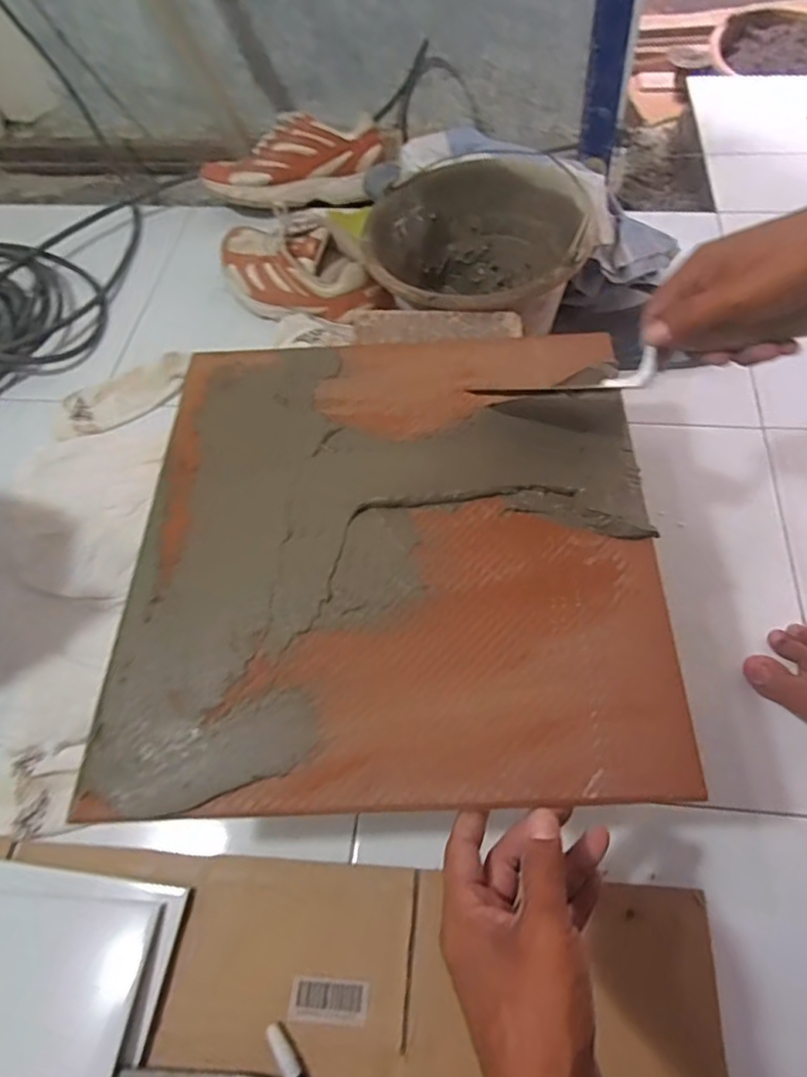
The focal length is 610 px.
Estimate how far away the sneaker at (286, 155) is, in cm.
90.4
